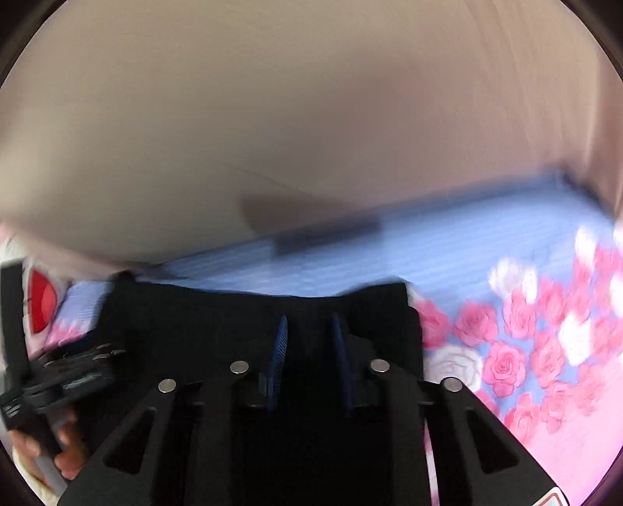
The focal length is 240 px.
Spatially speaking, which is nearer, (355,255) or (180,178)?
(180,178)

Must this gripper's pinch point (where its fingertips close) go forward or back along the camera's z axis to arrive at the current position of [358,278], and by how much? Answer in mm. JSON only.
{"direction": "forward", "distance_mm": 49}

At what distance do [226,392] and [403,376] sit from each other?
0.190 feet

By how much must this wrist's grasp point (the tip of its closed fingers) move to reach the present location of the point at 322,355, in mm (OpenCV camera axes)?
(4, 17, 3)

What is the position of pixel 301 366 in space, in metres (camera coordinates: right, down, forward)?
(-0.006, 0.060, 0.130)

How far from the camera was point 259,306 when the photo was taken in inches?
6.81

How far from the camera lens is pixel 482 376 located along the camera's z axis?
10.8 centimetres

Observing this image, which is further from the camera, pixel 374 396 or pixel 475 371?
pixel 475 371

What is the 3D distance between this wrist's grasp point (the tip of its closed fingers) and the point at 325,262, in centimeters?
7.6

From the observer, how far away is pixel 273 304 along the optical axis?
0.169m

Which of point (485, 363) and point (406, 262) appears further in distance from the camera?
point (406, 262)

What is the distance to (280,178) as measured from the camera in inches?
4.79

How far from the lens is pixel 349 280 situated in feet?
0.590

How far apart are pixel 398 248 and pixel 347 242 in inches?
1.62

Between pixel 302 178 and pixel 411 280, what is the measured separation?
10.2cm

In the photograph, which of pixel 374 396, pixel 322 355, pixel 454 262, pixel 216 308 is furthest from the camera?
pixel 216 308

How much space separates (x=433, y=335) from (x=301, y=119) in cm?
14.2

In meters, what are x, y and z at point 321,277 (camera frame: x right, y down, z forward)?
(0.007, 0.012, 0.190)

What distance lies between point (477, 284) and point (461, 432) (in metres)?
0.124

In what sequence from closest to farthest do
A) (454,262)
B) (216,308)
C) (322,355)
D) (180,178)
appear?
(180,178) → (322,355) → (454,262) → (216,308)

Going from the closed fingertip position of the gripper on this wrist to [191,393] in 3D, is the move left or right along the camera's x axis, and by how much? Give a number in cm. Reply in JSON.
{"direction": "left", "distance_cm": 4.3}

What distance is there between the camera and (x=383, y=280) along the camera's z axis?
0.169 meters

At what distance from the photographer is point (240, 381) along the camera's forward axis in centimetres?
7.1

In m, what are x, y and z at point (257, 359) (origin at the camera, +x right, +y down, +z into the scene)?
(-0.020, 0.035, 0.082)

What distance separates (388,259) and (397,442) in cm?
14.4

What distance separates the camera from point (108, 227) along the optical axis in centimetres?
12.4

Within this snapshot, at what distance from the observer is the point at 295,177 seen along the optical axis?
12.2 centimetres
